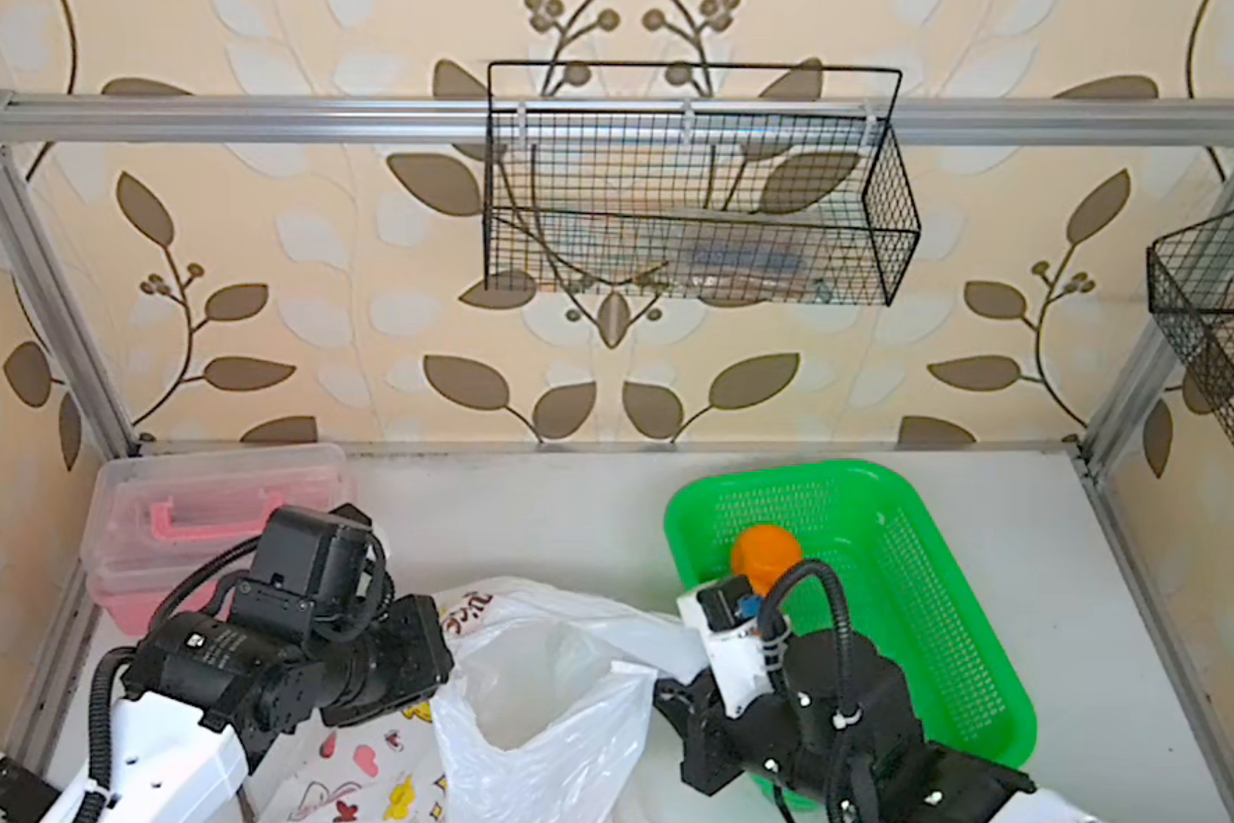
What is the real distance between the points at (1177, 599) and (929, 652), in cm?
35.1
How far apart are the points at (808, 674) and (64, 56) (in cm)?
84.6
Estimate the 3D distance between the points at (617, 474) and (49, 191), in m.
0.670
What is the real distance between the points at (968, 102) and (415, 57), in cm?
50.5
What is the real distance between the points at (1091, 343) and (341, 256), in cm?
83.0
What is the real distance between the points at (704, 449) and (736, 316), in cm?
18.4
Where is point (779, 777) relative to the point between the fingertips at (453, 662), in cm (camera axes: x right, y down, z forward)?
22.6, 6.5, -10.6
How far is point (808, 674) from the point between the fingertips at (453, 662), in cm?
28.4
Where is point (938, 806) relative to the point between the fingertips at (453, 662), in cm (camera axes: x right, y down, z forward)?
30.0, 6.5, -18.7
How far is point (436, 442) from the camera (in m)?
1.260
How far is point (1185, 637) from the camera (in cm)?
111.7
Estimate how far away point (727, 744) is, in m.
0.707
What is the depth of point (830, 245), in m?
0.953
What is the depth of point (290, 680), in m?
0.545
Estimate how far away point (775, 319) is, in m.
1.135
